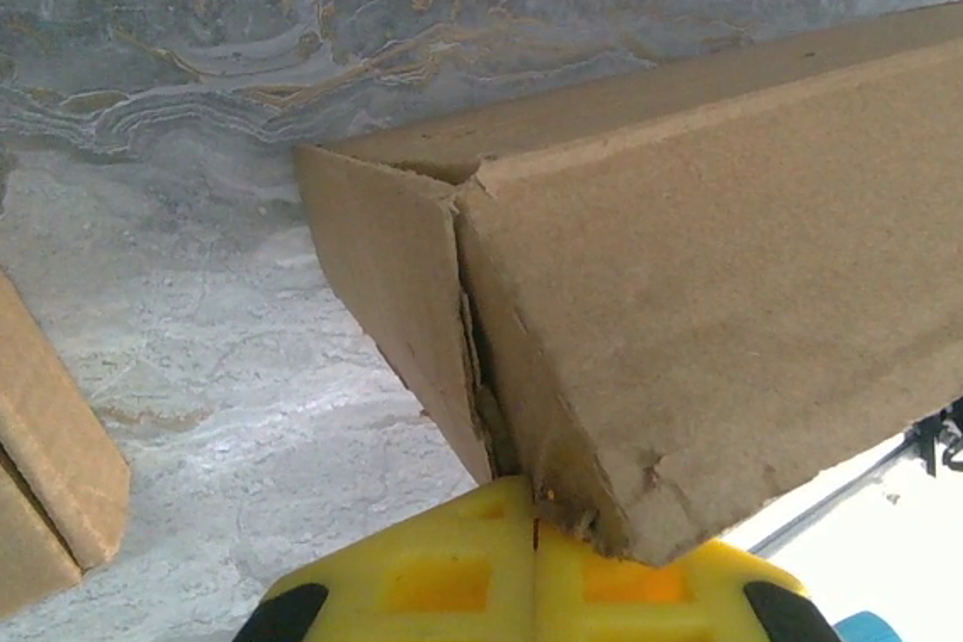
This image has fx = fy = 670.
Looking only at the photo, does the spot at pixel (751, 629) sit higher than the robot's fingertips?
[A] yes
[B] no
B
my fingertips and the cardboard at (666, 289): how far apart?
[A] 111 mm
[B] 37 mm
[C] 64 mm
B
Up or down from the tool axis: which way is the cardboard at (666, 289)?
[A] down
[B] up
B
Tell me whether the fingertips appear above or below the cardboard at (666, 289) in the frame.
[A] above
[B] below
B
